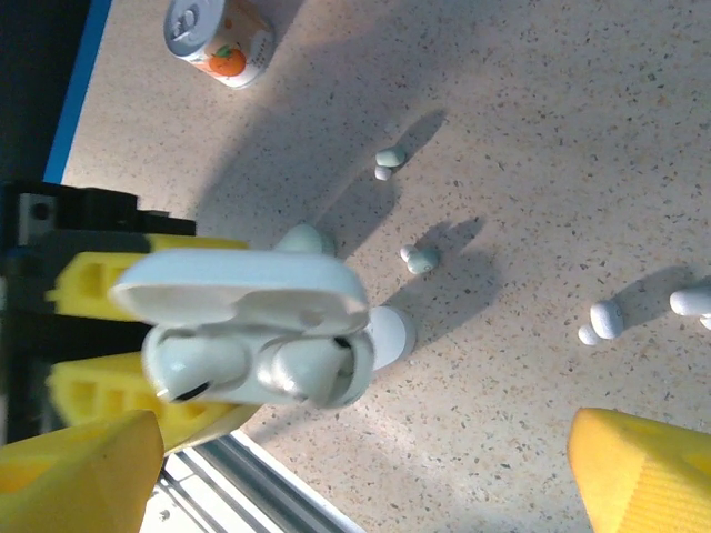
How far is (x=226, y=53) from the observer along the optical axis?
367 millimetres

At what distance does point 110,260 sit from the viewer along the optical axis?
125mm

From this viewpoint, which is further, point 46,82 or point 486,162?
point 46,82

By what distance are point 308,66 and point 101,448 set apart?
365mm

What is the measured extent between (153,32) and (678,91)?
1.694 ft

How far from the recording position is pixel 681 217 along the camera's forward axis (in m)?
0.233

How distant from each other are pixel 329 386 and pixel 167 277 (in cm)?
4.4

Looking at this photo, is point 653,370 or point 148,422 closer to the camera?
point 148,422

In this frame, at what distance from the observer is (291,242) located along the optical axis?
33.1 centimetres

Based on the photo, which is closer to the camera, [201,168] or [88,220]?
[88,220]

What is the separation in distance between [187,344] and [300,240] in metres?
0.225

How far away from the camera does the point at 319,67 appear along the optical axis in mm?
368

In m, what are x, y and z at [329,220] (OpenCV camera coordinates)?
(-0.022, -0.040, 0.349)

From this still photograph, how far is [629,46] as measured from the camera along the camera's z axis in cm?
25.2

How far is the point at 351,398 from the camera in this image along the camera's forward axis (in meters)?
0.107

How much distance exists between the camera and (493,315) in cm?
27.8

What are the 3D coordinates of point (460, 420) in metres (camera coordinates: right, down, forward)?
(0.067, 0.097, 0.283)
